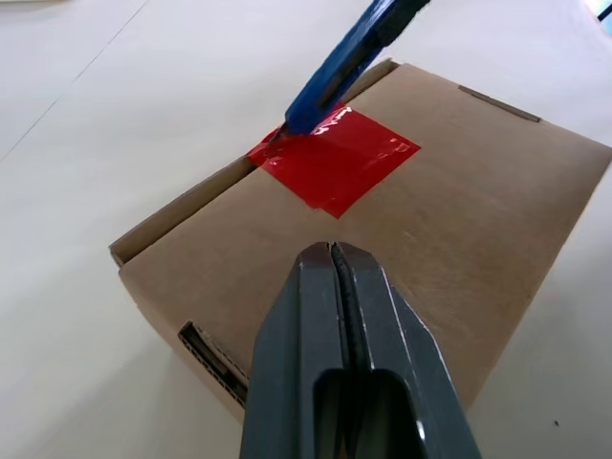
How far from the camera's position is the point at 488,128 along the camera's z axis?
0.142 m

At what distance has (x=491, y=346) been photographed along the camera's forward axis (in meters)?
0.092

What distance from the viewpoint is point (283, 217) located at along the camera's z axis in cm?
11.6

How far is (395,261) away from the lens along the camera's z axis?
0.107 metres

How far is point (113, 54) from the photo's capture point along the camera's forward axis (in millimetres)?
281

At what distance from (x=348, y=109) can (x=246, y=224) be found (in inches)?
2.70

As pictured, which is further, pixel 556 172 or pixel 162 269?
pixel 556 172

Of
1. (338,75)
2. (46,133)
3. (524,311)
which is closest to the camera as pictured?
(524,311)

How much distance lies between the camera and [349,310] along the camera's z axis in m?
0.066

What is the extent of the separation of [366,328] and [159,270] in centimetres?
6.3

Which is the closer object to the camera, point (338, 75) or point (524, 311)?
point (524, 311)

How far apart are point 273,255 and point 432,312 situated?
0.045 meters

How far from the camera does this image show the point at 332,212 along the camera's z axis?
117 millimetres

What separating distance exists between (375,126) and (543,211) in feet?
0.210

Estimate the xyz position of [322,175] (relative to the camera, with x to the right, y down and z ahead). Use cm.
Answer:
(0.6, -1.9, 12.7)

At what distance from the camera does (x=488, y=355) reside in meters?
0.091

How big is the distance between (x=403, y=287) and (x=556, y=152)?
8.4 cm

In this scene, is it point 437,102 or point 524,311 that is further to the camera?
point 437,102

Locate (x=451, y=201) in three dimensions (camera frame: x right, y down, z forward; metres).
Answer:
(0.047, -0.009, 0.120)

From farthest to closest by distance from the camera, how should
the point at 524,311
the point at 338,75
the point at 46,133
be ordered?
the point at 46,133
the point at 338,75
the point at 524,311

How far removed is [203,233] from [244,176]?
0.096 feet

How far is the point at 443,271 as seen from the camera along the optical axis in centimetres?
10.4

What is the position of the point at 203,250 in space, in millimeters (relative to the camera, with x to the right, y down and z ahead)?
(-29, 5, 106)
